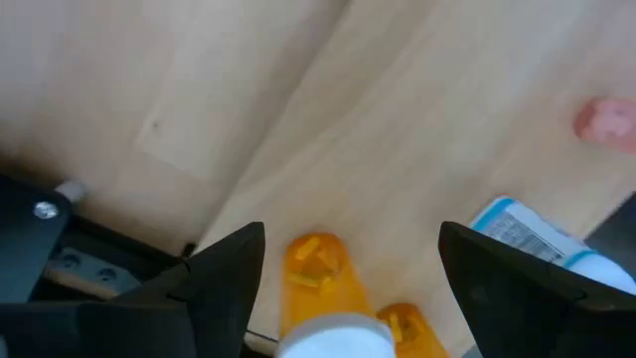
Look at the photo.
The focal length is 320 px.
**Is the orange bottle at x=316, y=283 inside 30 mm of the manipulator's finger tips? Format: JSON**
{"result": false}

